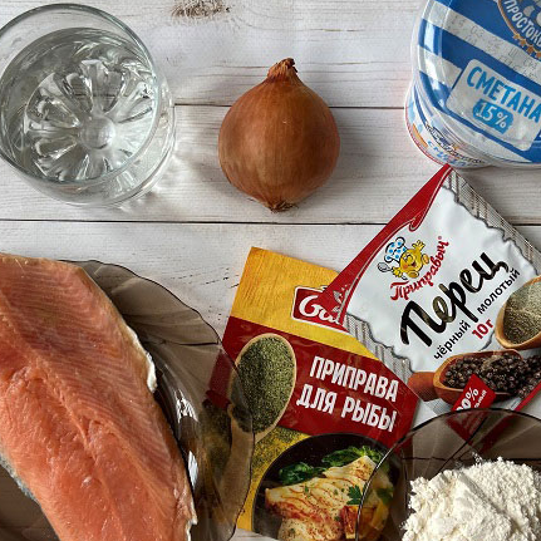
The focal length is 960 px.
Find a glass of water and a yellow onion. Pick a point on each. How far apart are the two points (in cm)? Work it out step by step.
Glass of water: at (75, 104), depth ~ 46.2 cm
Yellow onion: at (279, 139), depth ~ 43.0 cm
Difference across the image ~ 9.9 cm
Depth difference = 46.2 - 43.0 = 3.2 cm
Straight-line distance = sqrt(difference across the image**2 + depth difference**2) = sqrt(9.9**2 + 3.2**2) = 10.4 cm
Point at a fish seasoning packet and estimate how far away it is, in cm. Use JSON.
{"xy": [311, 409], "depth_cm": 46.4}
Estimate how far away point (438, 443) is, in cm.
45.3
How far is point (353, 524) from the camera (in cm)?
46.0
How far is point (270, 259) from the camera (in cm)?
46.8
